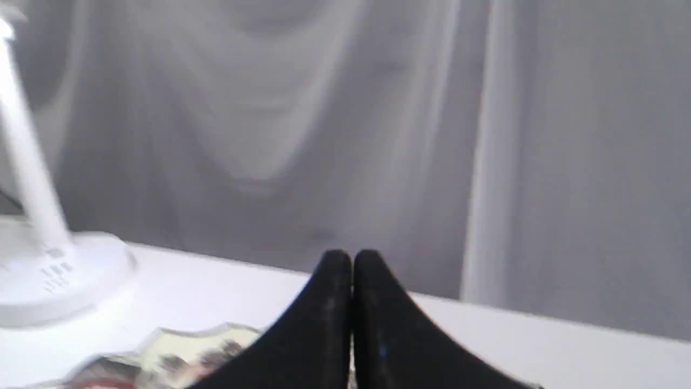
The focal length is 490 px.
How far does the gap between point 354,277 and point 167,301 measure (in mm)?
504

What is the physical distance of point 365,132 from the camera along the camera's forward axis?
113.3cm

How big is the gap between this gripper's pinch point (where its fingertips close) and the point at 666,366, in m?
0.404

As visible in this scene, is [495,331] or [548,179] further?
[548,179]

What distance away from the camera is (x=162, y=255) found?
2.119 feet

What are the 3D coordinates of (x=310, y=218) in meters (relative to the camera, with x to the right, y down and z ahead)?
(-0.107, 0.144, 1.307)

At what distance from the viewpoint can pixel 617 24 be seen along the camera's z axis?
78.1cm

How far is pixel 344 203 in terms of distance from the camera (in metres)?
1.219

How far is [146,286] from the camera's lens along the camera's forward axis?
57.8 cm

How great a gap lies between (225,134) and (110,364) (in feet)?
3.067

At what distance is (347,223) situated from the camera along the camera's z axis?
1218mm

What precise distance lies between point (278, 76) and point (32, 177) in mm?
768

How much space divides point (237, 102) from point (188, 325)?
861 millimetres

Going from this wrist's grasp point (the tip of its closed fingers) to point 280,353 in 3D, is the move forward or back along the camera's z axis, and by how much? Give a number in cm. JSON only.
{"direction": "back", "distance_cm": 5.1}

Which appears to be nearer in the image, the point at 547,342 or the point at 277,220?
the point at 547,342

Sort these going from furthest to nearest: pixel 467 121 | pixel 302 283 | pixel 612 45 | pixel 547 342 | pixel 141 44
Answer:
pixel 141 44, pixel 467 121, pixel 612 45, pixel 302 283, pixel 547 342

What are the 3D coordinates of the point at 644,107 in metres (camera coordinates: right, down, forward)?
(0.467, -0.091, 0.777)

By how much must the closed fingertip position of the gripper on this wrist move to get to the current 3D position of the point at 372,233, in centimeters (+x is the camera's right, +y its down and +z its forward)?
(5.2, 13.4, 104.2)

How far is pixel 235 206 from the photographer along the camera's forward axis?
1.406 metres

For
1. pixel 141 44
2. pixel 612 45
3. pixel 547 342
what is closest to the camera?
pixel 547 342

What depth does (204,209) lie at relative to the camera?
1.437 metres

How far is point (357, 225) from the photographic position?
1.194 metres

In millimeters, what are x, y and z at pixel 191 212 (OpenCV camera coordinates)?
(-473, 141, 1454)

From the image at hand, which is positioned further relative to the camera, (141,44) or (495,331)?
(141,44)

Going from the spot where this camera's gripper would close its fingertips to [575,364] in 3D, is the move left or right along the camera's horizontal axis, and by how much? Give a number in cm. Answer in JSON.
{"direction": "right", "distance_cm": 18.8}

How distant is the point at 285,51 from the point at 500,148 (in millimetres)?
585

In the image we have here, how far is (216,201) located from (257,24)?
0.524 meters
